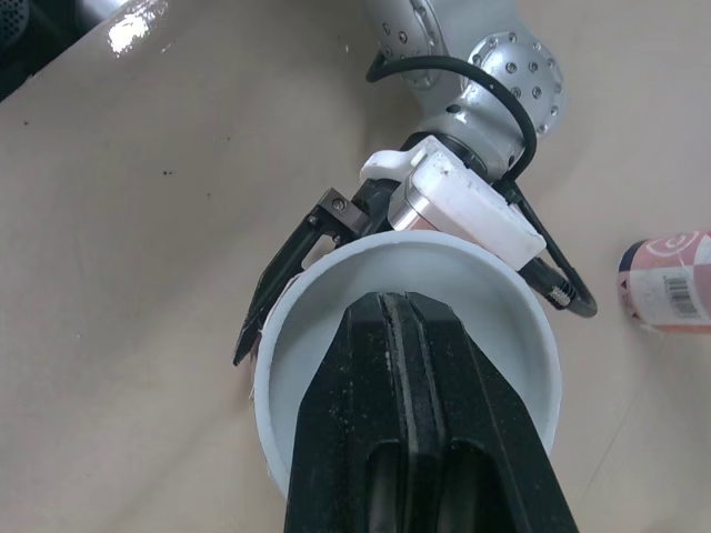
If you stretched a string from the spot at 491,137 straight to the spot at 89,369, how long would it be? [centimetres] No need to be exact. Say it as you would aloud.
twenty centimetres

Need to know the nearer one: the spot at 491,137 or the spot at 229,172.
the spot at 491,137

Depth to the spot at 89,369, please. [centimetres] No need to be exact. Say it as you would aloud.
nineteen centimetres

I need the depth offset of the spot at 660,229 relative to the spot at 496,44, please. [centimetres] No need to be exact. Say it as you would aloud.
ten centimetres

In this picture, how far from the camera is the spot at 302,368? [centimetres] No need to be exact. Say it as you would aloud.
nine centimetres

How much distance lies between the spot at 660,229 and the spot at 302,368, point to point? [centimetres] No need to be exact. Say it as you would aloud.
thirty centimetres

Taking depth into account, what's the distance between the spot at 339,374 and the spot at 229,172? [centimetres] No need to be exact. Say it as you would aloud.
seventeen centimetres

